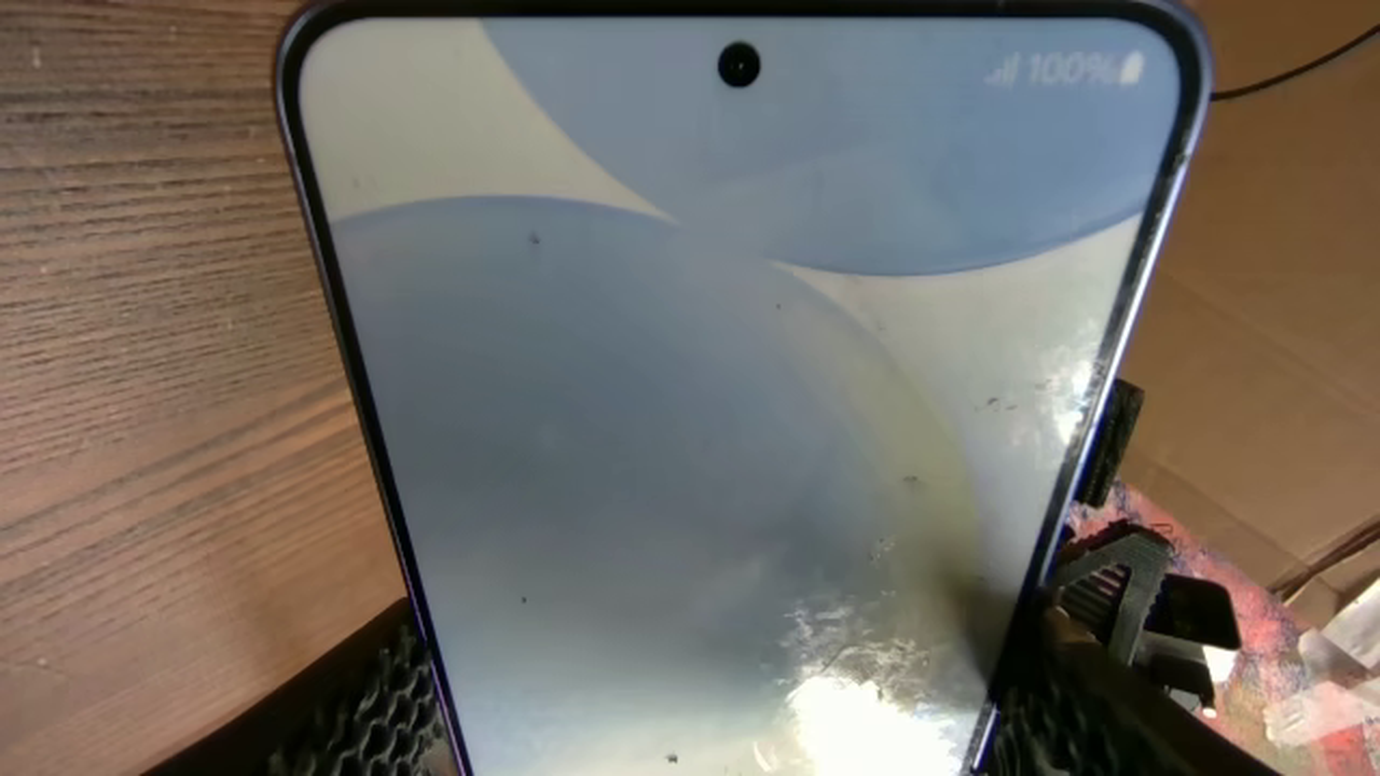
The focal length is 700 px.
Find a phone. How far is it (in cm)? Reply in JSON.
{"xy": [740, 240], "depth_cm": 6.3}
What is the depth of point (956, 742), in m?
0.10
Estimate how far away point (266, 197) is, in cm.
16.1
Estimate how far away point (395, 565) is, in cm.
31.1
